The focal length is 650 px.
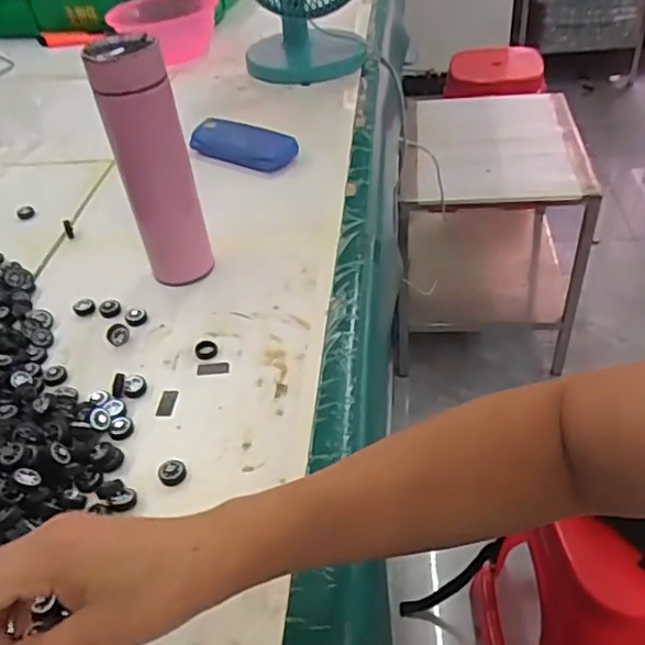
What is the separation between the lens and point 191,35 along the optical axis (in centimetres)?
115.8

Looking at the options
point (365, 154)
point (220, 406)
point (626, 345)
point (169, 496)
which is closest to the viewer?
point (169, 496)

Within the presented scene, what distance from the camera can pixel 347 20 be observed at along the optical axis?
142.6 centimetres

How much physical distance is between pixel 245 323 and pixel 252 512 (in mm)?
283

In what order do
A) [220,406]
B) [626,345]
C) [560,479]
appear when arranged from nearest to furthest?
[560,479] < [220,406] < [626,345]

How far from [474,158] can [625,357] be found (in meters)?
0.692

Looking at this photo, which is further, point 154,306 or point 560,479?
point 154,306

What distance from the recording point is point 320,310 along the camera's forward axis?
1.990 feet

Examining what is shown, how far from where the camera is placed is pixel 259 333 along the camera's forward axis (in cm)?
58.5

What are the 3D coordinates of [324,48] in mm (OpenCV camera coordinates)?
(3, -438, 1077)

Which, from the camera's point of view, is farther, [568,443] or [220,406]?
[220,406]

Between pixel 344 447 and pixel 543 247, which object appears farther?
pixel 543 247

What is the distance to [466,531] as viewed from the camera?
13.93 inches

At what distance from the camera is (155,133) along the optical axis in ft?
1.865

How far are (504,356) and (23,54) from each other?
1255mm

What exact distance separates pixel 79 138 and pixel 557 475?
0.960 meters

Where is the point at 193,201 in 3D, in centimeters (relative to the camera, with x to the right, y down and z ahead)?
(-12.2, -11.3, 62.3)

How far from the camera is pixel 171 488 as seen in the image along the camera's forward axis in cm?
46.4

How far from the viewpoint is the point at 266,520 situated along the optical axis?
327mm

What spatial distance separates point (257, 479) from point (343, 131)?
0.673 metres

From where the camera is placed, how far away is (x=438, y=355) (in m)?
1.635

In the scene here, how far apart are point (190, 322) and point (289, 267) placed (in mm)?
117

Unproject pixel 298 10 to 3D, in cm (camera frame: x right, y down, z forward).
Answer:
(-3.7, -46.7, 101.0)
